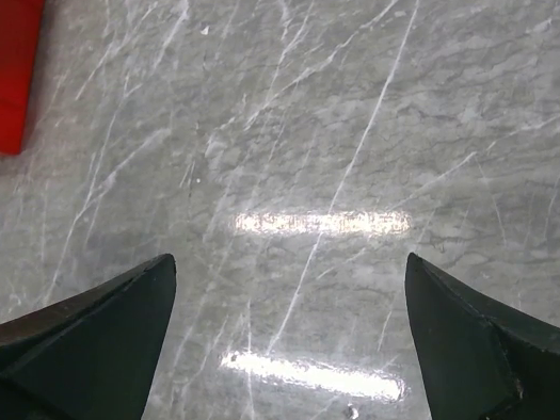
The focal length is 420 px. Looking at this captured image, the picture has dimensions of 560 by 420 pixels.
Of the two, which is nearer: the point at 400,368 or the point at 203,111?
the point at 400,368

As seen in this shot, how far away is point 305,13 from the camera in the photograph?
38.1 cm

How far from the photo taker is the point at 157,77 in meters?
0.459

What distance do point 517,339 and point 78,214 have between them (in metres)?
0.490

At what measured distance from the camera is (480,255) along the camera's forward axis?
27.9 centimetres

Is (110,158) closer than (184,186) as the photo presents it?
No

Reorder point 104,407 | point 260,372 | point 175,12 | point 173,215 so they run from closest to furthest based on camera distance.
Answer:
point 104,407 → point 260,372 → point 173,215 → point 175,12

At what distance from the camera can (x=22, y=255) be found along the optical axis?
0.519 meters

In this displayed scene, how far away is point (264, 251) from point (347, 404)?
137mm

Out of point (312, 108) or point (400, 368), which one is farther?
point (312, 108)

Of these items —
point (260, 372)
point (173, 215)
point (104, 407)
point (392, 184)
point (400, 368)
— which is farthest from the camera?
point (173, 215)

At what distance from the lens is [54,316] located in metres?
0.093

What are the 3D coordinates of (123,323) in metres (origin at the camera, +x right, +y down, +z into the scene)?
(-0.041, 0.029, 0.110)

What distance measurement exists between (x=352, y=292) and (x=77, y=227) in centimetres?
32.8

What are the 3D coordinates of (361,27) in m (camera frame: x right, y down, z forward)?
(0.069, -0.155, 0.352)

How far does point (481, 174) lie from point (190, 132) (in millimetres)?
272

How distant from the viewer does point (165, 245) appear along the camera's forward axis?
0.414 meters

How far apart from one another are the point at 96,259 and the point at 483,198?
38.4 cm

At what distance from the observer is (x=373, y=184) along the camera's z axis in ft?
1.061

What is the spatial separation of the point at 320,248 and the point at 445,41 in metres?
0.188

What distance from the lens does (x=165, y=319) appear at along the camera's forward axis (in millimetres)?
144

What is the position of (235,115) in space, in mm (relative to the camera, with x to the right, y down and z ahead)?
(-42, -89, 400)

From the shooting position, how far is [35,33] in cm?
57.3
